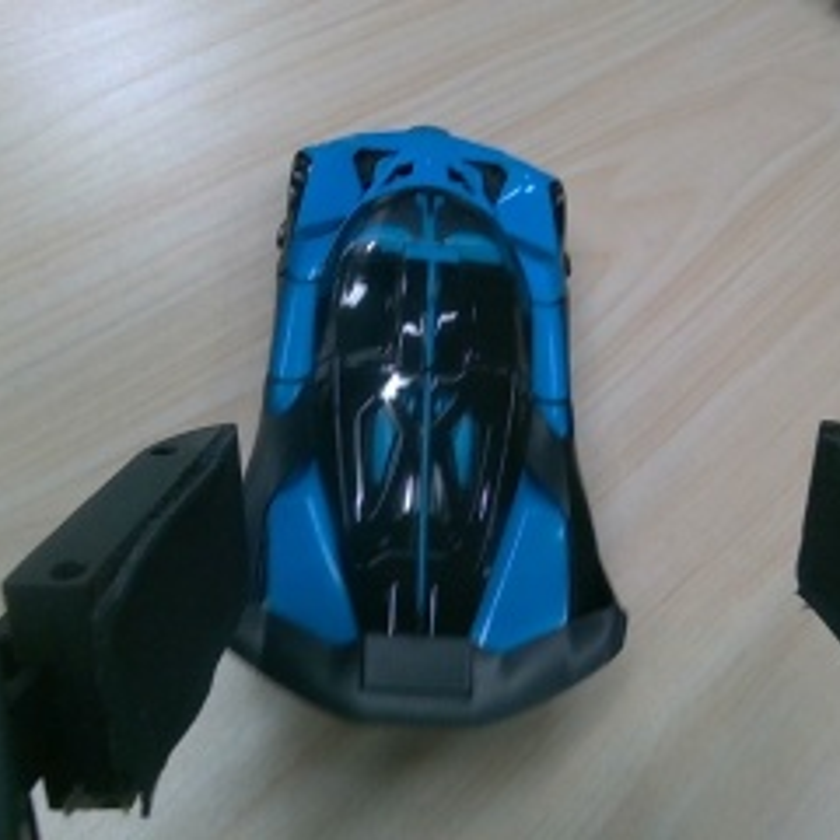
gripper aperture needed for the blue toy car?
[a] 5.9 cm
[b] 3.1 cm
a
How far back from the lens is the blue toy car?
[a] 6.7 cm
[b] 12.7 cm
[c] 3.5 cm
b
